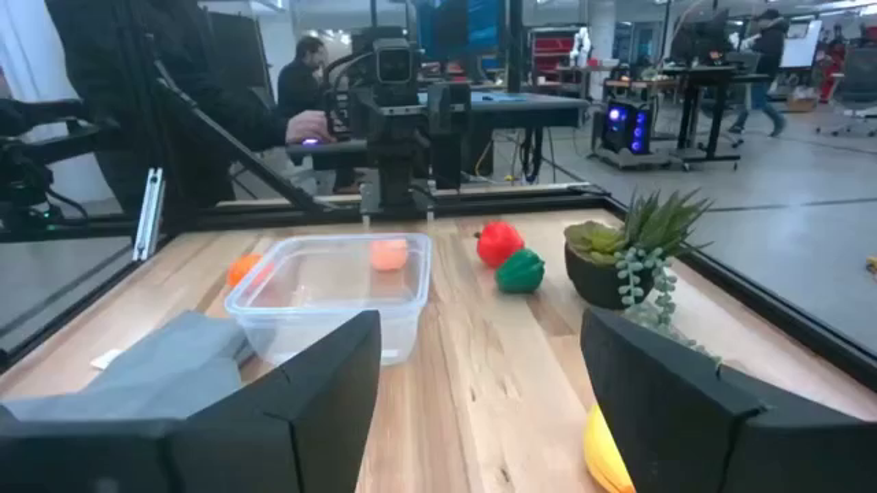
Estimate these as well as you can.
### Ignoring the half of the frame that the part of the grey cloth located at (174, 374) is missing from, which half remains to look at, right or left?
Left.

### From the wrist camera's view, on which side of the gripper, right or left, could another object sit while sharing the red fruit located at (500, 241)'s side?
Right.

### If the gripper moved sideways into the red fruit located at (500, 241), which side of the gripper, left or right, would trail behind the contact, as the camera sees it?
Left.

